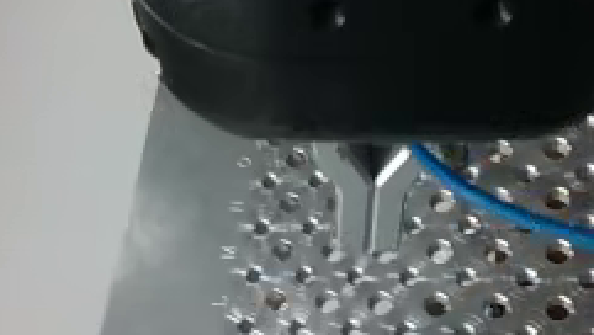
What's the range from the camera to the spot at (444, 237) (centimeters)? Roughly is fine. 27 centimeters
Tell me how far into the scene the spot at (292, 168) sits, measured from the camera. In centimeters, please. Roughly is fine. 30 centimeters
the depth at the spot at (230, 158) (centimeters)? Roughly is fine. 31 centimeters
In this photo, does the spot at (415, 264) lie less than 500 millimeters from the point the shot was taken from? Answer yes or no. yes
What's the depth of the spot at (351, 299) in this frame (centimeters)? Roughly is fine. 27 centimeters
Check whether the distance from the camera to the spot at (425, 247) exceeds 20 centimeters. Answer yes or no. yes
